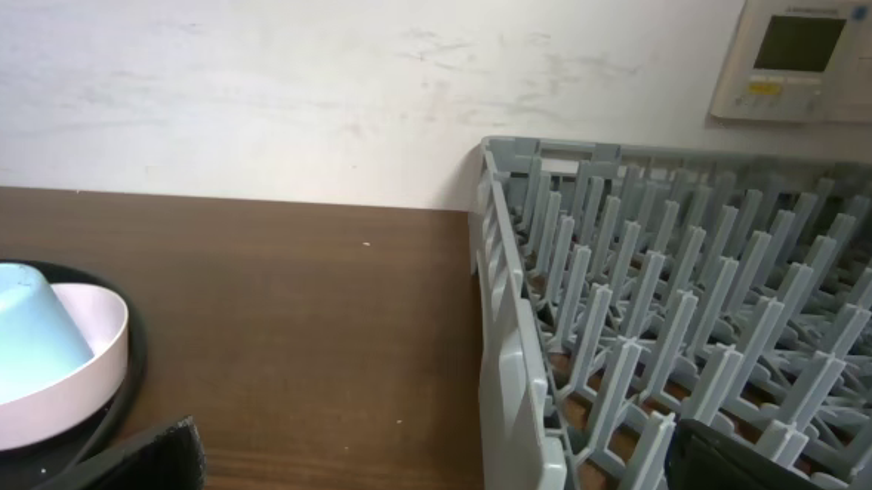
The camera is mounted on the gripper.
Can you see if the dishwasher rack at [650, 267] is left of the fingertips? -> no
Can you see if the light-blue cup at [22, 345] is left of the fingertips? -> yes
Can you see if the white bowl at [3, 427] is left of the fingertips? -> yes
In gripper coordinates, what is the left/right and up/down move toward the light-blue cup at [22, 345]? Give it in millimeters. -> left by 226 mm / down by 80 mm
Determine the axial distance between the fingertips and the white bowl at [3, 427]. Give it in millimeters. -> approximately 126 mm
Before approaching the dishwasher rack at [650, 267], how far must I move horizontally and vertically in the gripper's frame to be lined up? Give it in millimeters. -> right by 167 mm / down by 81 mm
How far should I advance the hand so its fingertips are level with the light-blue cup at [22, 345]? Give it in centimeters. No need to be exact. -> approximately 15 cm
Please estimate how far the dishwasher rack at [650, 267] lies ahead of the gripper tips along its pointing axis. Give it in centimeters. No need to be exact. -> approximately 26 cm
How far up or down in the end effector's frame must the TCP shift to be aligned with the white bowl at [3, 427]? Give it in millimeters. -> down by 117 mm
